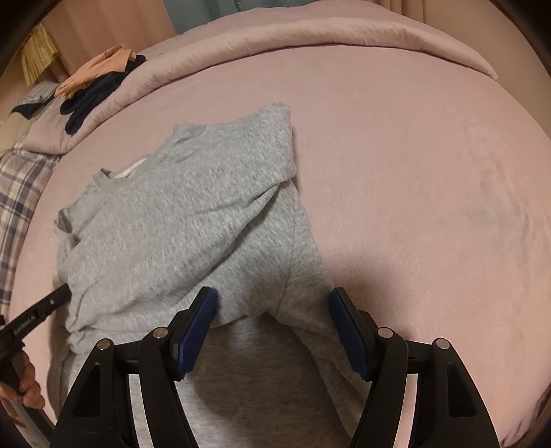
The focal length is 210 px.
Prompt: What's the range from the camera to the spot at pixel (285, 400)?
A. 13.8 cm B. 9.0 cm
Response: B

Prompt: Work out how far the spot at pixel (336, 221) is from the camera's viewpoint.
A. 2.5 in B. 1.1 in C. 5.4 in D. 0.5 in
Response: C

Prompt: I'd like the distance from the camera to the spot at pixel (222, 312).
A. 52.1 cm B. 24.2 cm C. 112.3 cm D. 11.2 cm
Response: D

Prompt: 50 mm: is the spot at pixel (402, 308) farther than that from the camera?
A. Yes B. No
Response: A

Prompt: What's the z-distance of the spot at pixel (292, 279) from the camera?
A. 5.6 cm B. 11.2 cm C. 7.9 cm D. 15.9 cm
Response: B

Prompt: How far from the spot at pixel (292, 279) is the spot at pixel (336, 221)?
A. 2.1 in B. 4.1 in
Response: A

